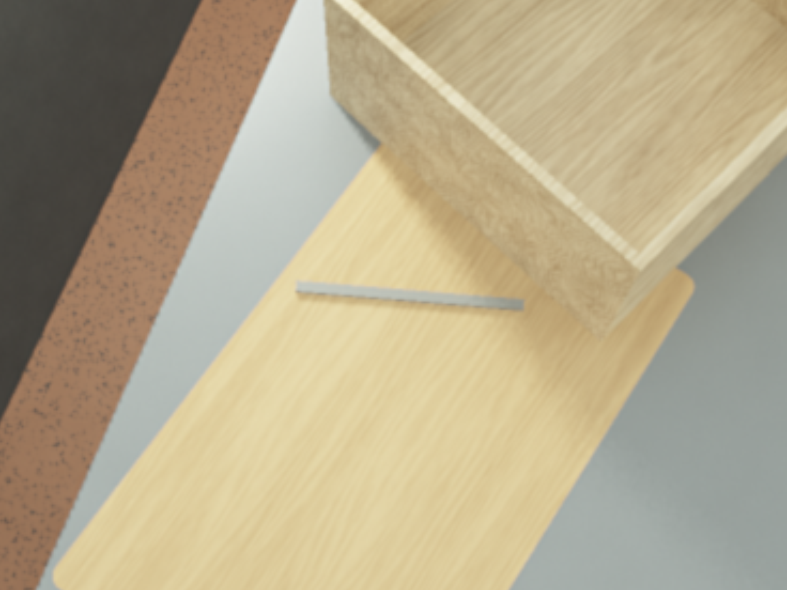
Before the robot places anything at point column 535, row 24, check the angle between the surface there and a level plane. About 0°
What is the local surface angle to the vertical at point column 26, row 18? About 0°
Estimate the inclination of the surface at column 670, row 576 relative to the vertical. About 90°
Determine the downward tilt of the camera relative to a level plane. About 68°
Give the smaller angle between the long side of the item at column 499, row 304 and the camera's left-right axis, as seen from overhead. About 5°
